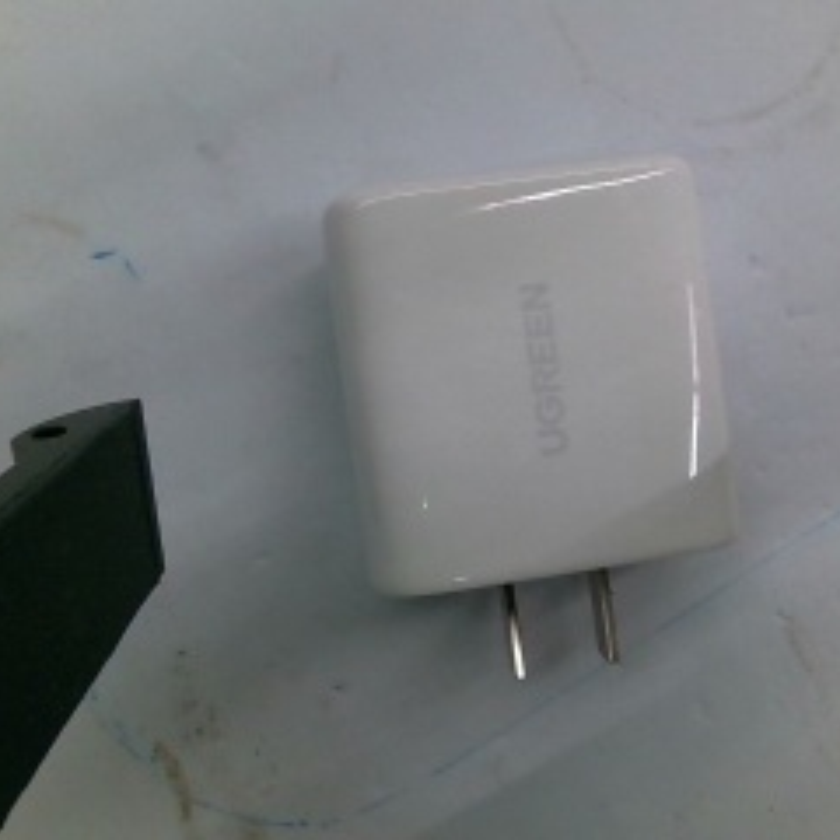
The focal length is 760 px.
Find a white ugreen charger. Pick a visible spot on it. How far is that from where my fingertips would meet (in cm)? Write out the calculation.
Where the fingertips would meet: at (509, 470), depth ≈ 11.4 cm
White ugreen charger: at (533, 383), depth ≈ 8.9 cm
Forward = object depth - fingertip depth = 8.9 - 11.4 = -2.5 cm
Right of the fingertips ≈ 0.1 cm
Down from the fingertips ≈ -1.2 cm
Straight-line distance = √(forward² + right² + down²) = √((-2.5)² + 0.1² + (-1.2)²) = 2.8 cm
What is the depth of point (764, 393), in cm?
12.0
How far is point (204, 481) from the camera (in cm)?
11.3
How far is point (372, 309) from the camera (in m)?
0.088
